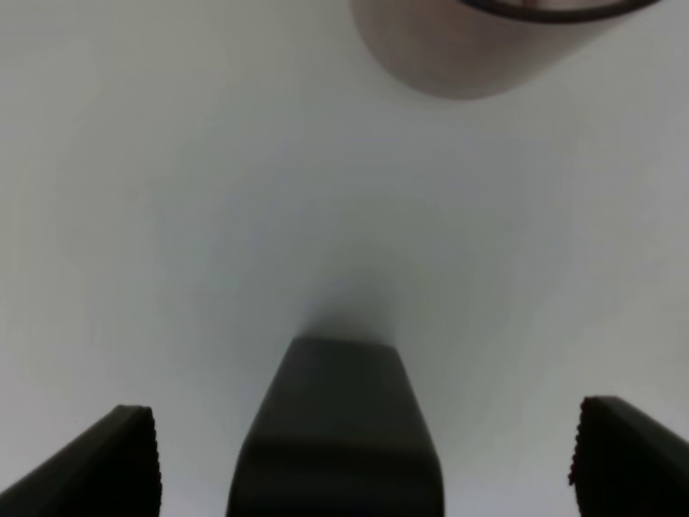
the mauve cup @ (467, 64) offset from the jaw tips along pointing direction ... 6.2 cm
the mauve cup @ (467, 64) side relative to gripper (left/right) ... right
